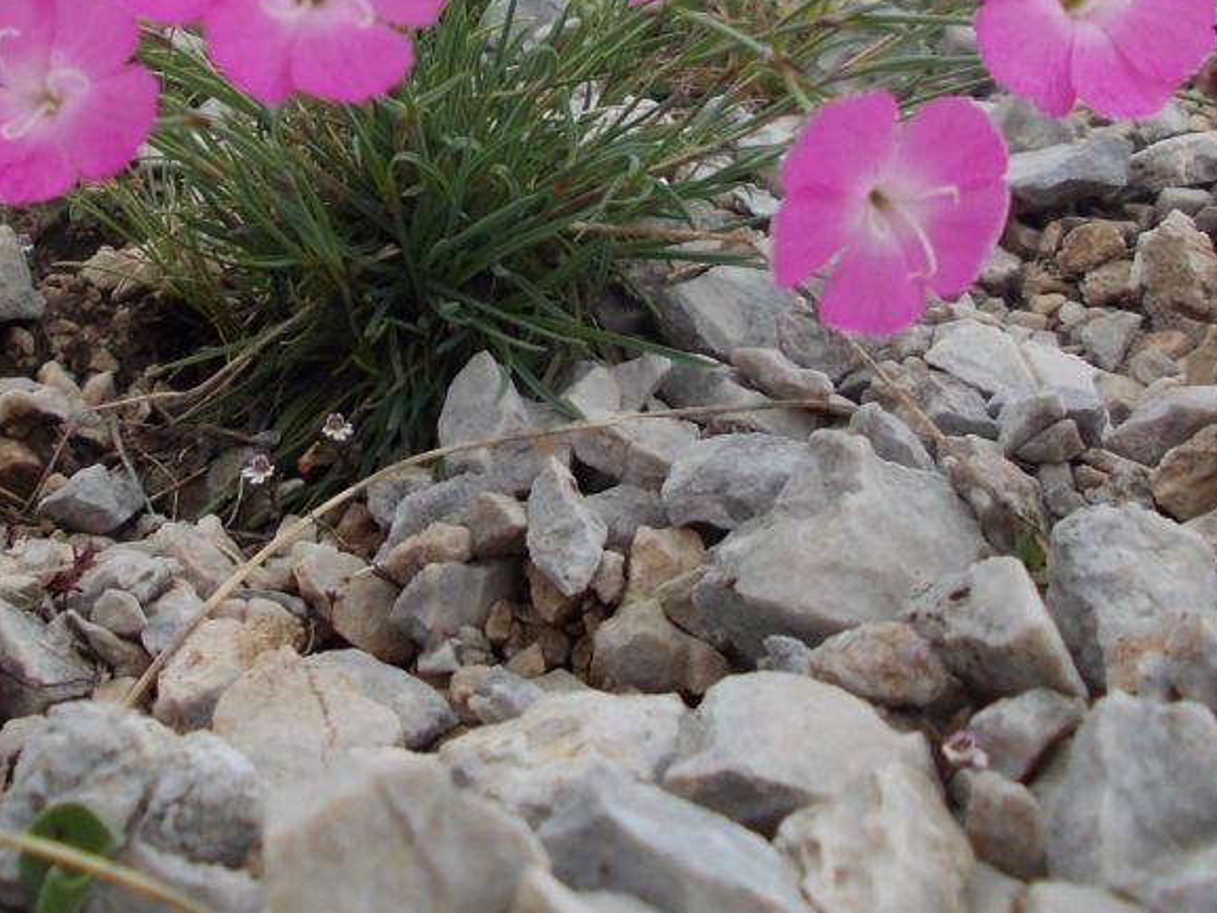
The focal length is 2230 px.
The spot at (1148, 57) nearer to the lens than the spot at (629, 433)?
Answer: yes
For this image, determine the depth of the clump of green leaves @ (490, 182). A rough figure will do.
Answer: 280 mm
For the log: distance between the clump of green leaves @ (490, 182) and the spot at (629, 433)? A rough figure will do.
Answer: 37 mm
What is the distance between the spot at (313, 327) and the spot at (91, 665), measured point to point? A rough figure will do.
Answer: 67 mm
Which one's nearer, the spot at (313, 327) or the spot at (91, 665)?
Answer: the spot at (91, 665)
